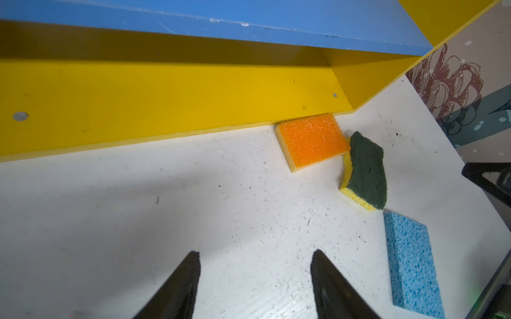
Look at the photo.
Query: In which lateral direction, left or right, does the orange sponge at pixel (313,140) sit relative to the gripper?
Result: right
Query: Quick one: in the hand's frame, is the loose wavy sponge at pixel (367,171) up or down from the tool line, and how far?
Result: 6.2 cm down
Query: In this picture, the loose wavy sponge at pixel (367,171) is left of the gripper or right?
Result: right
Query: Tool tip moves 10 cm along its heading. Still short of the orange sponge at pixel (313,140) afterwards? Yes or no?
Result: yes
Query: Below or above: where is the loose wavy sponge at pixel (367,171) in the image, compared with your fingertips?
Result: above
